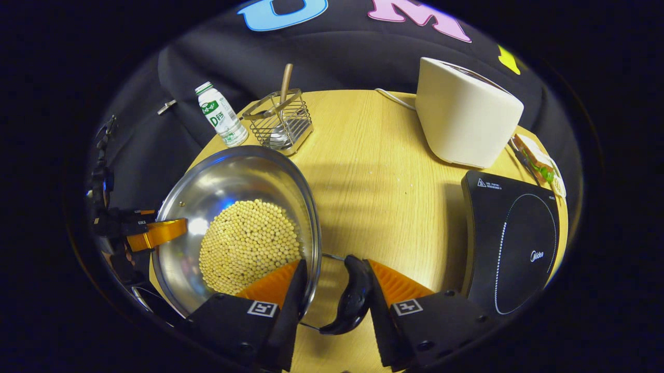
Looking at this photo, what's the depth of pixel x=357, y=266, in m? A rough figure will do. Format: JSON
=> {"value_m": 0.12}
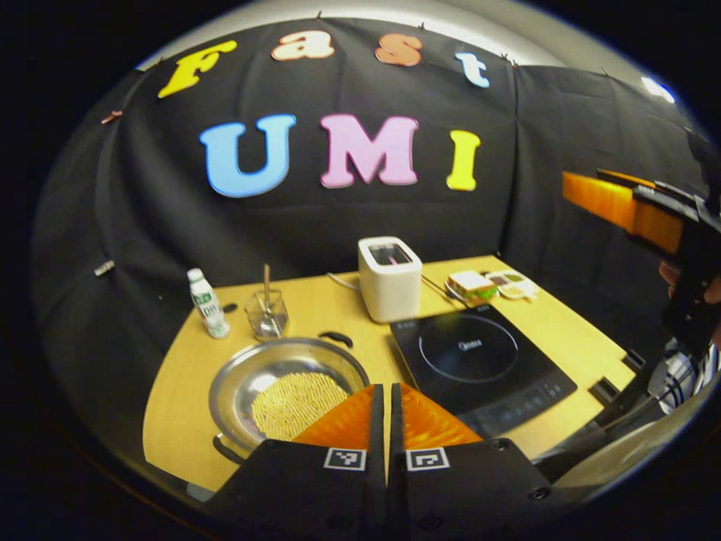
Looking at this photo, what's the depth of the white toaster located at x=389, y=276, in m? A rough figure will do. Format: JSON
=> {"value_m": 0.52}
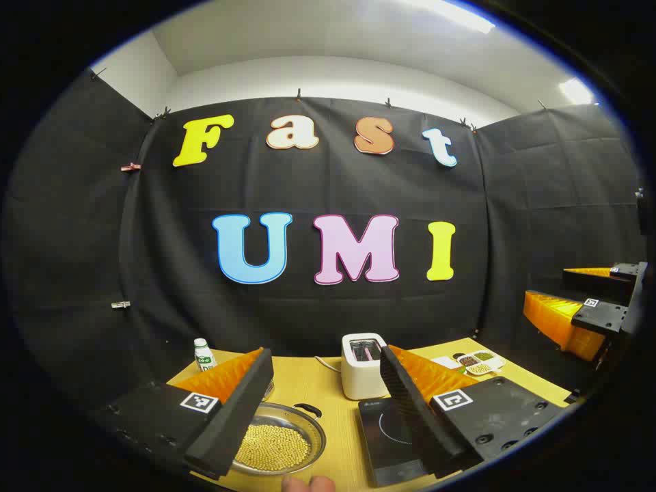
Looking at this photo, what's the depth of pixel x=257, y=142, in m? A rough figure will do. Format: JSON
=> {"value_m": 0.86}
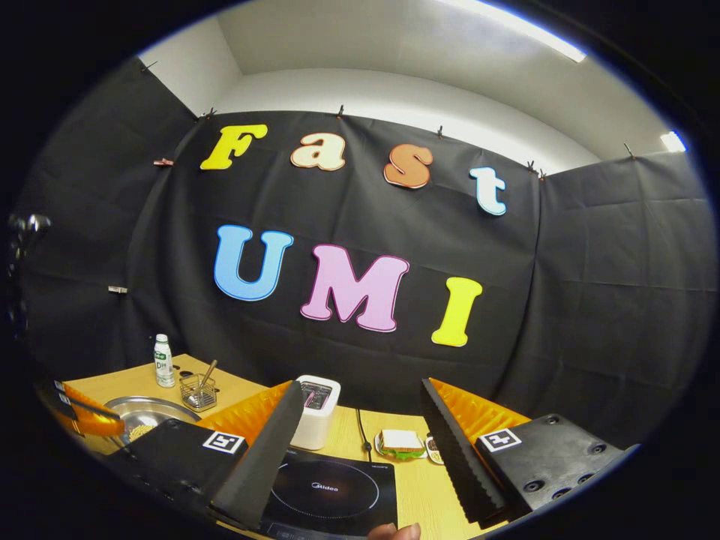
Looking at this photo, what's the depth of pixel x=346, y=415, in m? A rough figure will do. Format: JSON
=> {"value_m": 0.66}
